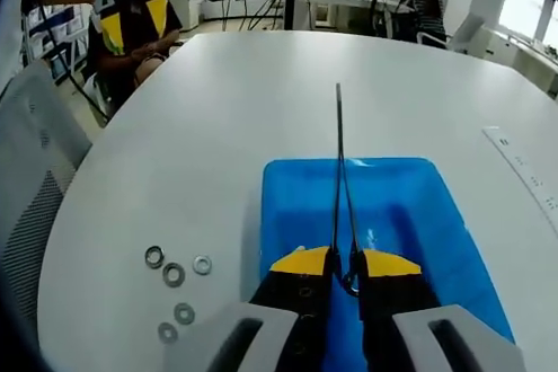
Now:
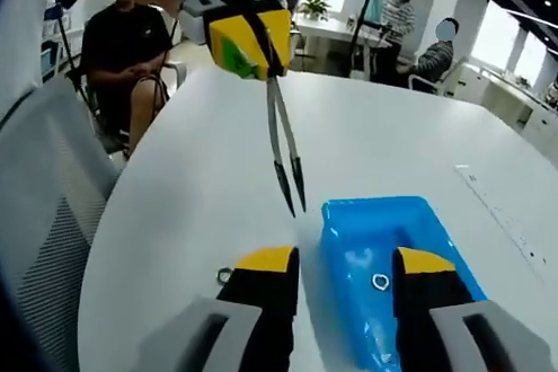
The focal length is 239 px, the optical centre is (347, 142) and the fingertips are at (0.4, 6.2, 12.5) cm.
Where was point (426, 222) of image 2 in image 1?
[432, 194]
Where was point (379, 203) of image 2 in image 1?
[375, 166]
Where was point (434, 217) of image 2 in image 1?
[443, 186]
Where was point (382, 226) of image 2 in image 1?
[377, 196]
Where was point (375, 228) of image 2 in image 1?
[370, 198]
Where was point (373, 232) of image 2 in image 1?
[367, 203]
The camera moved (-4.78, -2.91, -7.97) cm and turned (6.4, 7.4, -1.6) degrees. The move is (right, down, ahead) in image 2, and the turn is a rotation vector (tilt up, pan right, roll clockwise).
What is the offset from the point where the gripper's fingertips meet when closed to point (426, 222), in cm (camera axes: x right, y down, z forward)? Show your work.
In image 1: (432, 194)
Lens distortion: too large to triangulate
Estimated depth ≈ 24.7 cm
Right of the camera ≈ 8.9 cm
Down from the camera ≈ 9.0 cm
Offset = (right, down, depth) − fingertips = (8.9, 9.0, 24.7) − (0.4, 6.2, 12.5) = (8.5, 2.8, 12.2) cm
Between the fingers? no
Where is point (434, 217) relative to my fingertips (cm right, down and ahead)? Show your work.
In image 1: (443, 186)
Lens distortion: too large to triangulate
Estimated depth ≈ 23.9 cm
Right of the camera ≈ 9.5 cm
Down from the camera ≈ 8.1 cm
Offset = (right, down, depth) − fingertips = (9.5, 8.1, 23.9) − (0.4, 6.2, 12.5) = (9.1, 1.9, 11.4) cm
Between the fingers? no
